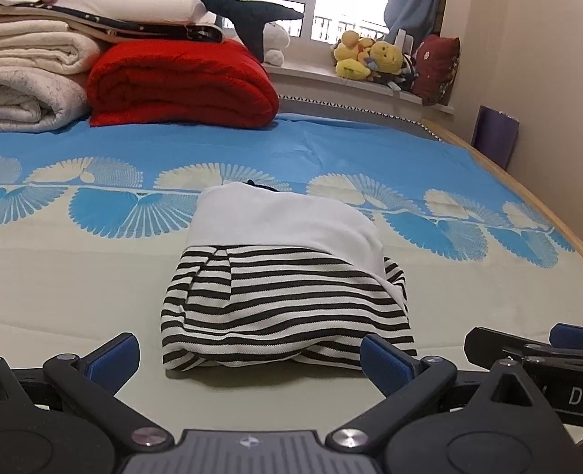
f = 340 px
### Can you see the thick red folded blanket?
Yes.

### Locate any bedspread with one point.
<32, 297>

